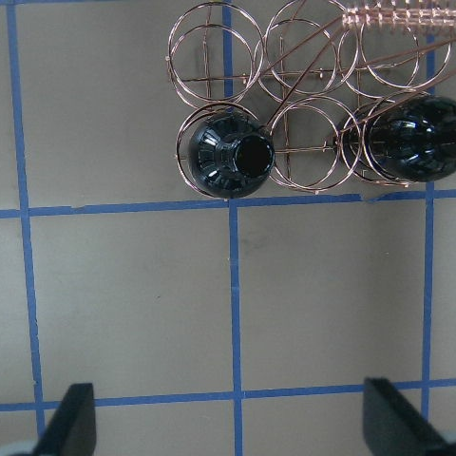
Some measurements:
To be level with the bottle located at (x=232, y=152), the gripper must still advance 11.6 cm.
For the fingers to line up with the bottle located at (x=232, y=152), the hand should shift 1.1 cm right.
